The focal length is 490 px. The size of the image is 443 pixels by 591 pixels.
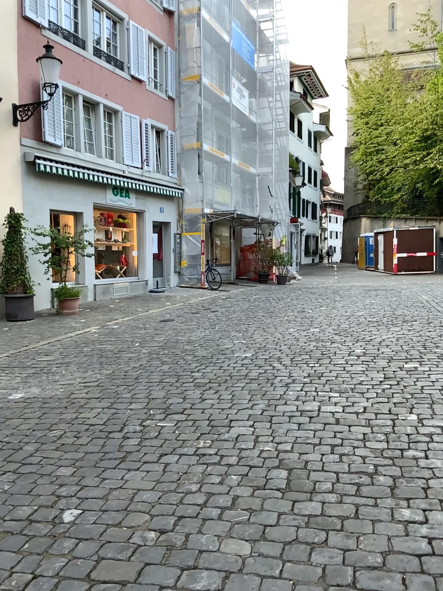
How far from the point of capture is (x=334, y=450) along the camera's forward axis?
3133mm

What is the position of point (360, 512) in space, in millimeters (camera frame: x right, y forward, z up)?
(675, 2410, -1072)

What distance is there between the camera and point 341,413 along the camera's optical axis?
3.77 meters

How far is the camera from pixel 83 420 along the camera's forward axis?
4062 millimetres

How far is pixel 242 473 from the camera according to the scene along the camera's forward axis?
2.92 metres

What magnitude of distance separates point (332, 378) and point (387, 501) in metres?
2.22

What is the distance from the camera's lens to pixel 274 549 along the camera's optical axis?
7.13 ft

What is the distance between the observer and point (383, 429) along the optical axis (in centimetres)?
340

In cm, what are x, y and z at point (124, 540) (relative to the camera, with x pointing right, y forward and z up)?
(-46, 233, -117)

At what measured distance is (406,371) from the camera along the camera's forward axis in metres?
4.73

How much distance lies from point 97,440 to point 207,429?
811mm

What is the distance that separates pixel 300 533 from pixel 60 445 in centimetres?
199

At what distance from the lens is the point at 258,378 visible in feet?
16.0

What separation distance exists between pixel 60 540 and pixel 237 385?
2.52 m

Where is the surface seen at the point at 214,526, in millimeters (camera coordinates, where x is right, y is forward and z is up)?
(-38, 2387, -1129)

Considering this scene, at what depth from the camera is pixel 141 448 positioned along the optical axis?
339 centimetres
